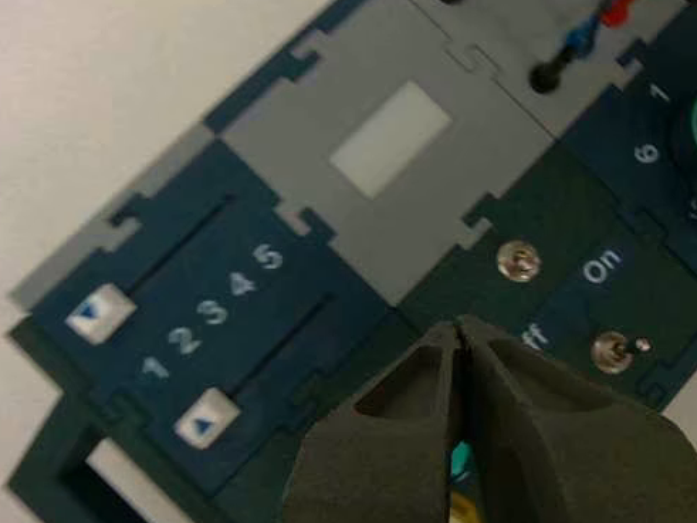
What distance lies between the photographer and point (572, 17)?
0.838ft

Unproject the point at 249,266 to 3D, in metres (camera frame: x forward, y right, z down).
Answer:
(0.248, -0.038, 0.002)

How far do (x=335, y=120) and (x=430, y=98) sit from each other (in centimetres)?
4.1

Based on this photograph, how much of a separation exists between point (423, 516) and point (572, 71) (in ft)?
0.759

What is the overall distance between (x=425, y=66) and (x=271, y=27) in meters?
0.128

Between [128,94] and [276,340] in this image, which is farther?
[128,94]

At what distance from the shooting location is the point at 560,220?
0.814 ft

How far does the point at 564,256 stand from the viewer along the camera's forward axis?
0.247 m

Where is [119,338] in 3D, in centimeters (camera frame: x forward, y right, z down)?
(24.5, -8.6, 2.9)

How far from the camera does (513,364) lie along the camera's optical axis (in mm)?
106

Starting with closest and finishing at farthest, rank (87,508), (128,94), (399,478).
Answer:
(399,478), (87,508), (128,94)

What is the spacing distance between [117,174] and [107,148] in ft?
0.050

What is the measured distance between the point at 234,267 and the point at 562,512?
19.3 centimetres

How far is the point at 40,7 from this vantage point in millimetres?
350

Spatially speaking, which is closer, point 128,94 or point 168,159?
point 168,159

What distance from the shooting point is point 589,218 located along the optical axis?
248mm

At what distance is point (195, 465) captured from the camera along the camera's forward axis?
240 mm

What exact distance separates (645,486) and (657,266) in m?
0.203

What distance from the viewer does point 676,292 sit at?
245mm

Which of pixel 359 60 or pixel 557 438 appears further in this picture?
pixel 359 60

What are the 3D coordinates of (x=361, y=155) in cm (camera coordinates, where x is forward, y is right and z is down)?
(25.2, 0.6, -4.4)

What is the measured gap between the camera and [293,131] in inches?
9.97

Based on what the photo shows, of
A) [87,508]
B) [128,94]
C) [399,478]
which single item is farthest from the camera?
[128,94]
